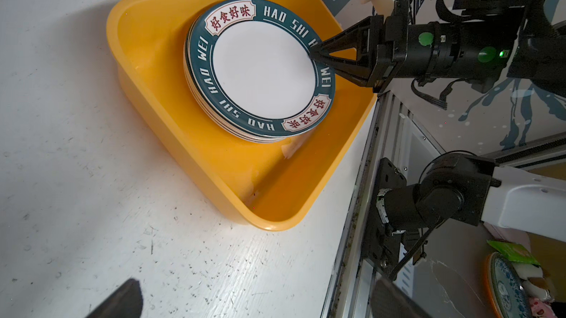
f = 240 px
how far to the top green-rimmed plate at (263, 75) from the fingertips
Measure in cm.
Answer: 25.7 cm
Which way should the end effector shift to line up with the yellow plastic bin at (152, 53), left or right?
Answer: left
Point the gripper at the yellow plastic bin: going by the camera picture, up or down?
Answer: up
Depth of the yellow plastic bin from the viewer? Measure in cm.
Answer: 27.7 cm
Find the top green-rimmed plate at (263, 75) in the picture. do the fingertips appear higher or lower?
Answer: lower
